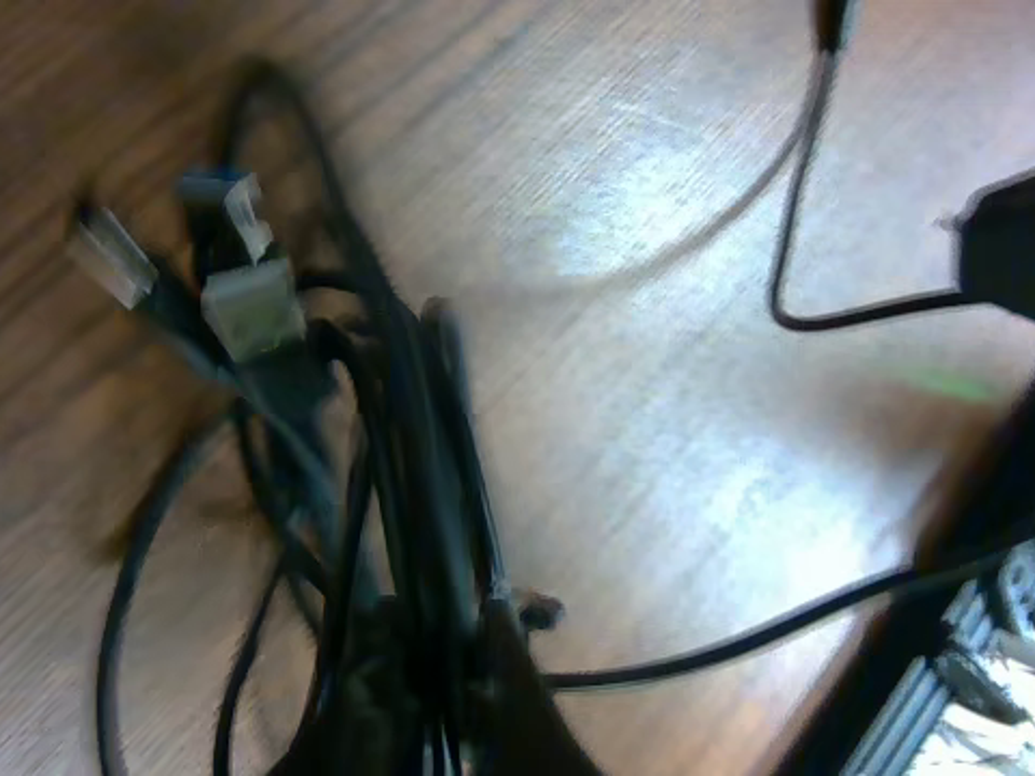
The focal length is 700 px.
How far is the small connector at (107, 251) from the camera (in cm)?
12.7
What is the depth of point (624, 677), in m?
0.24
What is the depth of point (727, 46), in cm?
20.3
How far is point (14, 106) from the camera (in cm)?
12.3
